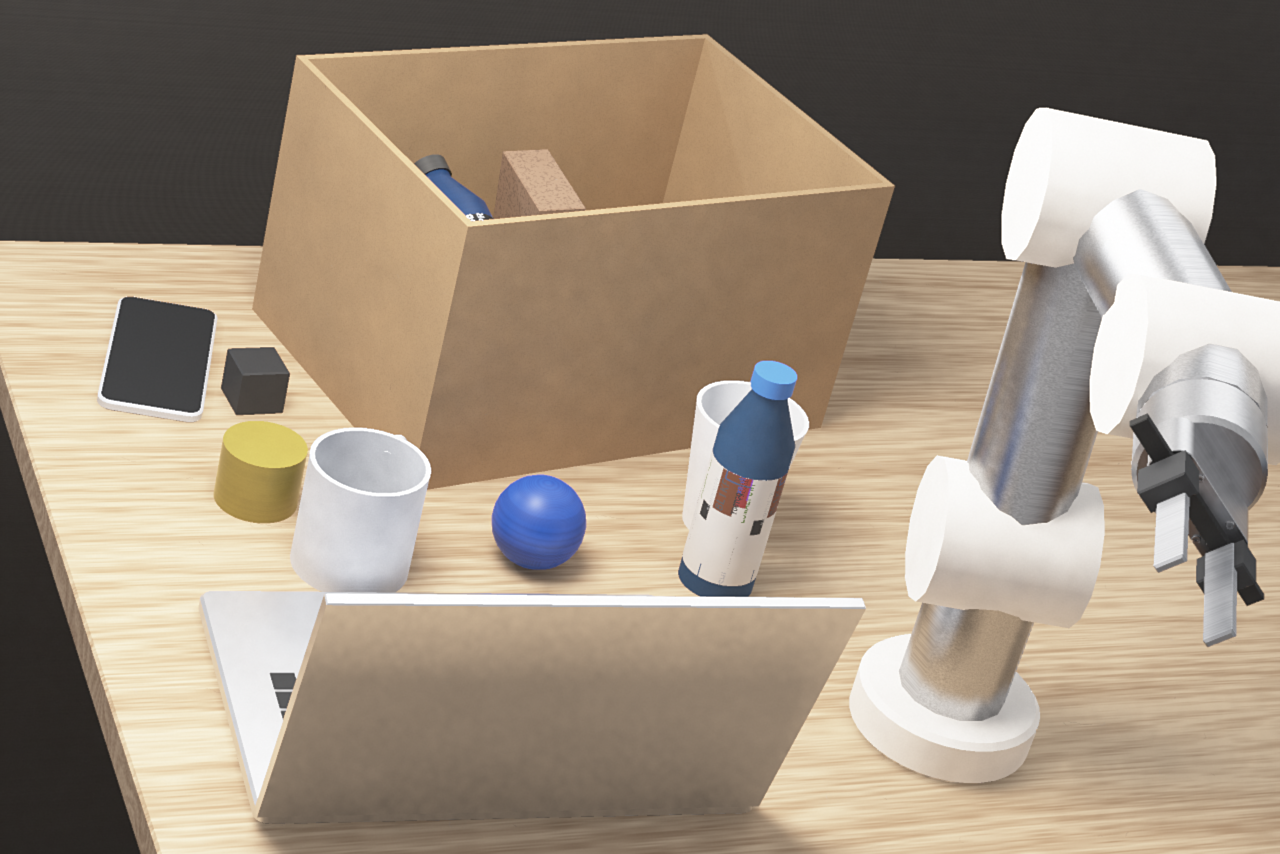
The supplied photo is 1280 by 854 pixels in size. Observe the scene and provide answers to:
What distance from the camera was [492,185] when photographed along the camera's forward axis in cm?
219.4

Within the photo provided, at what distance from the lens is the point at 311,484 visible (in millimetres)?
1817

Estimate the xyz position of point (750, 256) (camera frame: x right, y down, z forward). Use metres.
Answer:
(0.082, -0.127, 2.026)

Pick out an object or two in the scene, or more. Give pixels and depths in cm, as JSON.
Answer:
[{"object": "laptop", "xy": [515, 700], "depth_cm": 158.9}, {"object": "bottle", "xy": [741, 488], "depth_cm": 188.8}]

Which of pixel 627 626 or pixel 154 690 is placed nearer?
pixel 627 626

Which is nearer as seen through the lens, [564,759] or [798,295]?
[564,759]

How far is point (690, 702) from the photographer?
1.63m

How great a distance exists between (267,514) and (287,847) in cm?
33.7

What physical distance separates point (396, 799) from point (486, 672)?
0.415 feet

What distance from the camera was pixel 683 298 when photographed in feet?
6.60

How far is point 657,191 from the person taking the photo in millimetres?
2299

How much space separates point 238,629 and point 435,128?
52.6cm

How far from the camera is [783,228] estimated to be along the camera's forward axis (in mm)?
2029

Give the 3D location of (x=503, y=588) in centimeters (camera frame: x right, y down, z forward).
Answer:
(-9.5, 11.2, 189.1)

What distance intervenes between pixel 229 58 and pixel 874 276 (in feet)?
1.97

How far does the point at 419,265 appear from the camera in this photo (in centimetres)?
191.6

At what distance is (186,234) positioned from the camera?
8.094ft

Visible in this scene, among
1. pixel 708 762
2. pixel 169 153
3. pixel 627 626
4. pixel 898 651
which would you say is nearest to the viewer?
pixel 627 626
